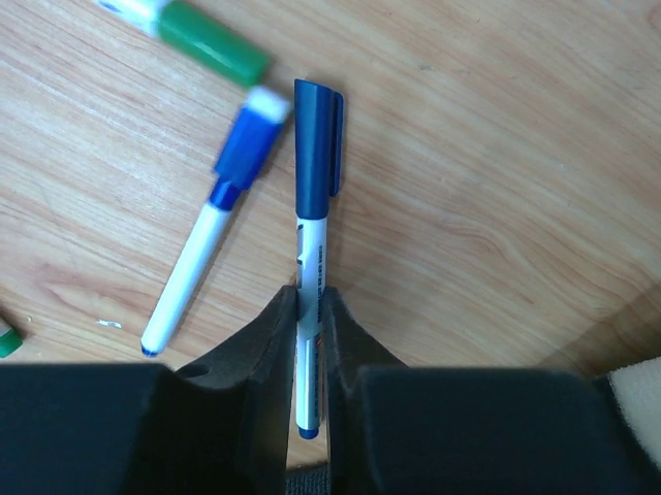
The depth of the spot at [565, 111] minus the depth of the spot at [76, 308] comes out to -1.3 inches.
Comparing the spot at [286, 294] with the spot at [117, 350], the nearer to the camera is the spot at [286, 294].
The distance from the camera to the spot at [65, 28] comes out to 4.6 inches.
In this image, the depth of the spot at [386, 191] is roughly 5.3 inches.
